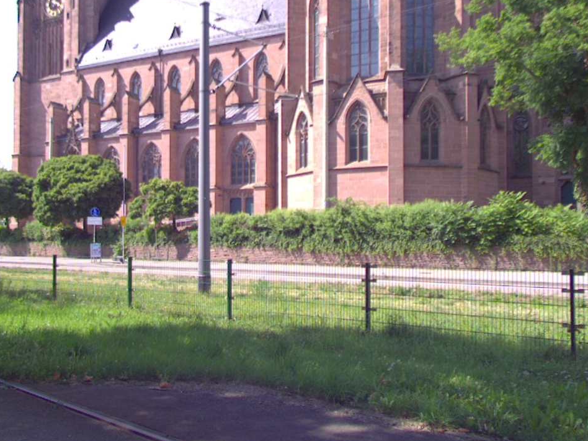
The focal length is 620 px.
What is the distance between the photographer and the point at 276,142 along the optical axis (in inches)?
2150

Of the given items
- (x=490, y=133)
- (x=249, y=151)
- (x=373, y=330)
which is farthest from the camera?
(x=249, y=151)

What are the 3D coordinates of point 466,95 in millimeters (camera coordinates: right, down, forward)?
(10658, -7618, 40517)

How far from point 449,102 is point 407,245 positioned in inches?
520

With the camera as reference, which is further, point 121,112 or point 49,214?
point 121,112

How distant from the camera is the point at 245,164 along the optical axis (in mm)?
55905

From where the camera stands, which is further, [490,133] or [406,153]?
[490,133]

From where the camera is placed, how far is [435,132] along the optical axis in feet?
134

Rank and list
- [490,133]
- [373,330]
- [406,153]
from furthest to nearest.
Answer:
[490,133] > [406,153] > [373,330]

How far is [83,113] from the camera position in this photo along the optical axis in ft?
203

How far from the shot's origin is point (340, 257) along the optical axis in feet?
112

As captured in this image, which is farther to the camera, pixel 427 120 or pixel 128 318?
pixel 427 120

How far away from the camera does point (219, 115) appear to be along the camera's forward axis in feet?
186

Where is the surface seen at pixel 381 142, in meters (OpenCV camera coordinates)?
(5.37, -4.75, 39.94)

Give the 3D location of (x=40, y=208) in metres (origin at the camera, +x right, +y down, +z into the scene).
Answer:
(-19.11, -0.87, 44.83)

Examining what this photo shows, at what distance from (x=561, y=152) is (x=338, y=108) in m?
14.1

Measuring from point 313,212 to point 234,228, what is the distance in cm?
545

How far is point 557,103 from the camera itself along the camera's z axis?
1325 inches

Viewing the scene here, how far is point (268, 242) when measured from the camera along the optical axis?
36806mm

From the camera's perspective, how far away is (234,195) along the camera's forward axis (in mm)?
56207

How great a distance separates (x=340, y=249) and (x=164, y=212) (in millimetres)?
13268

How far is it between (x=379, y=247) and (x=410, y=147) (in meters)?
9.63

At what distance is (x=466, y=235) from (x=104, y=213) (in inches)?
1068
